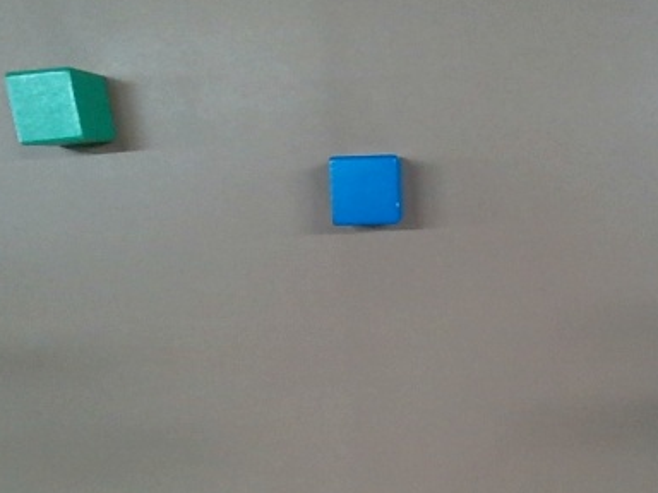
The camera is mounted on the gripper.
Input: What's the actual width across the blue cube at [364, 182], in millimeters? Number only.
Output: 51
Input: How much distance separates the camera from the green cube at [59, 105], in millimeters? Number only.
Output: 475
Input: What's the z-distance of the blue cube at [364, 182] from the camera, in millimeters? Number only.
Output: 487
